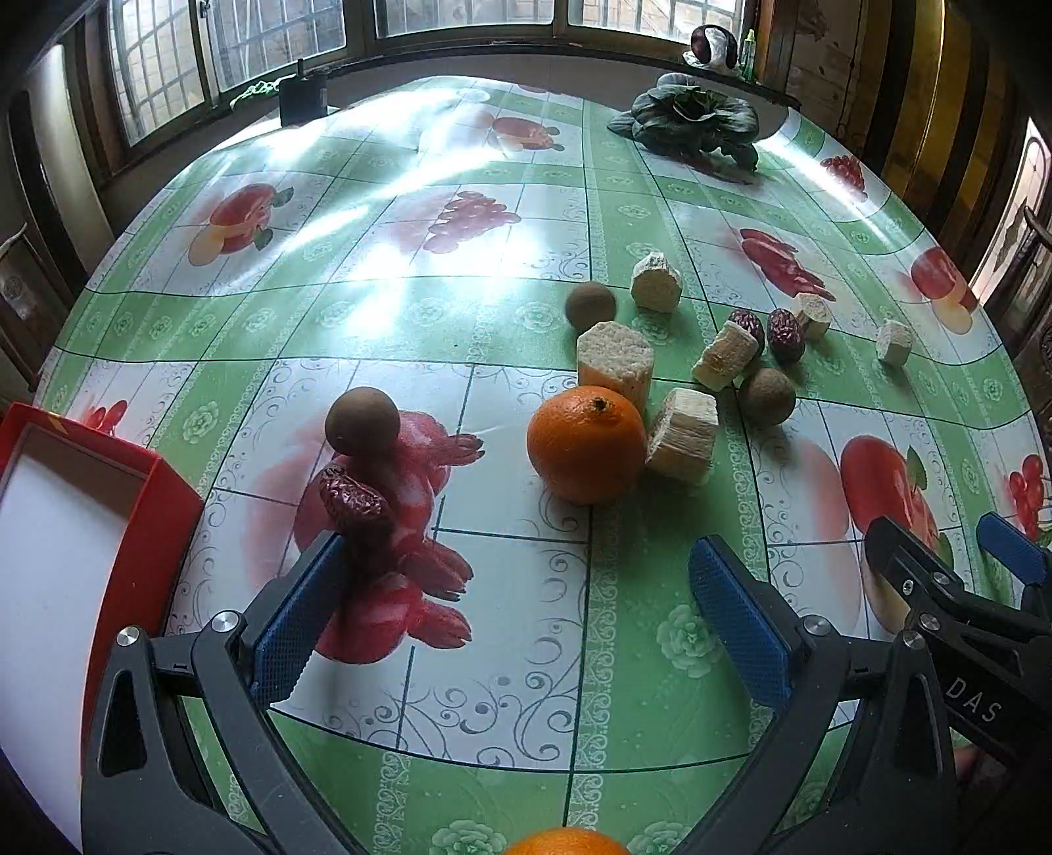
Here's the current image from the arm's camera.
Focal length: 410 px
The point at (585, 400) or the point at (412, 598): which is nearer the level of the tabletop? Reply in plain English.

Of the point at (585, 400) and the point at (412, 598), the point at (412, 598) is lower.

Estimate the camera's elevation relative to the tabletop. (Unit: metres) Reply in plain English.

The lens's height over the tabletop is 0.116 metres.

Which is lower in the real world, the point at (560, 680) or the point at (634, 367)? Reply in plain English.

Of the point at (560, 680) and the point at (634, 367), the point at (560, 680) is lower.

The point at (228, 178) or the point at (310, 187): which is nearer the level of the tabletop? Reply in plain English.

The one that's lower is the point at (310, 187).

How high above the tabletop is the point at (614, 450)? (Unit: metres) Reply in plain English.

The point at (614, 450) is 0.026 metres above the tabletop.

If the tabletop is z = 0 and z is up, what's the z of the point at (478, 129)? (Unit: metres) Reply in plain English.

Measured up from the tabletop, the point at (478, 129) is at 0.019 metres.

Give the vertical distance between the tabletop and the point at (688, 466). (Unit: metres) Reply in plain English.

Measured up from the tabletop, the point at (688, 466) is at 0.017 metres.

